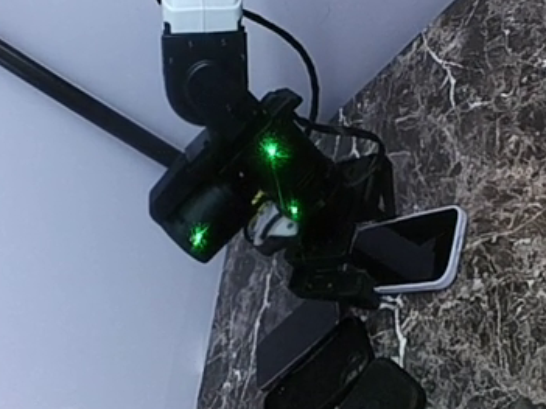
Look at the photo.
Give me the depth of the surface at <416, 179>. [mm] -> roughly 539 millimetres
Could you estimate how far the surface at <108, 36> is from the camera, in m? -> roughly 0.832 metres
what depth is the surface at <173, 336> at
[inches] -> roughly 31.1 inches
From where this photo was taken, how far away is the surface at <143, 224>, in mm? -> roughly 880 millimetres
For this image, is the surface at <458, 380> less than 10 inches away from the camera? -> no
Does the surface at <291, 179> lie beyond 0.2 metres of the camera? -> yes
